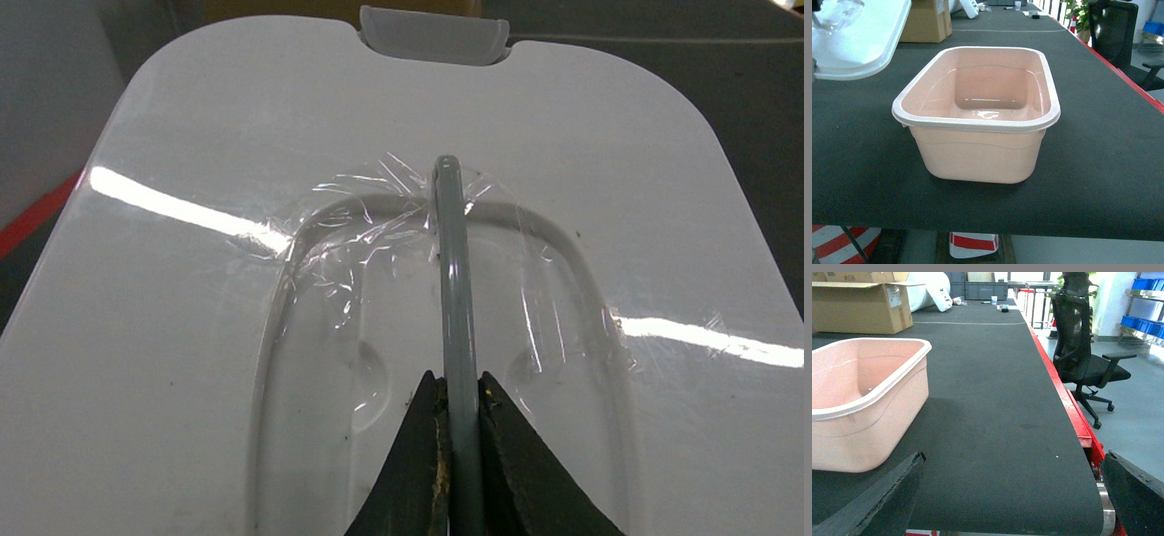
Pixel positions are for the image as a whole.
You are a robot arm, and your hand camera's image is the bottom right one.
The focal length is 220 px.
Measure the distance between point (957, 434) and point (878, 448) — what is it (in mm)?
153

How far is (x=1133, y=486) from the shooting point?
7.8 cm

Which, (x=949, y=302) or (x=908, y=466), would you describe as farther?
(x=949, y=302)

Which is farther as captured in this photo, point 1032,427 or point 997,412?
point 997,412

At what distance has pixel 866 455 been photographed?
33.7 cm

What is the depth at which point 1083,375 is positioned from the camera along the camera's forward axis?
1667 millimetres

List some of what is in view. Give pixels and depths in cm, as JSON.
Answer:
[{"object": "office chair", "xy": [1084, 355], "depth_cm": 160.2}]

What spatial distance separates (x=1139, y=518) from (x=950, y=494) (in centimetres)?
30.6

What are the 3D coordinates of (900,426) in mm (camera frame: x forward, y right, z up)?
(412, -170, -32)

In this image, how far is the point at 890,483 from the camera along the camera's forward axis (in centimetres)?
7.9

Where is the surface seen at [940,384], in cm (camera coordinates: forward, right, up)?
(66.6, -15.4, 7.4)

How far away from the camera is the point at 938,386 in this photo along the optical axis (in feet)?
2.146

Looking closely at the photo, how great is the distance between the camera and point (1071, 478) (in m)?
0.362

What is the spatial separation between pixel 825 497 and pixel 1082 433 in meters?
0.470

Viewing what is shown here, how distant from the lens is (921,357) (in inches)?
17.44

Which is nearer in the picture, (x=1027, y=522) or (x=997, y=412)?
(x=1027, y=522)

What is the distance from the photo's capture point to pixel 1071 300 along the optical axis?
4.699ft

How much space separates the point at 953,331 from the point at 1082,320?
82.8 cm
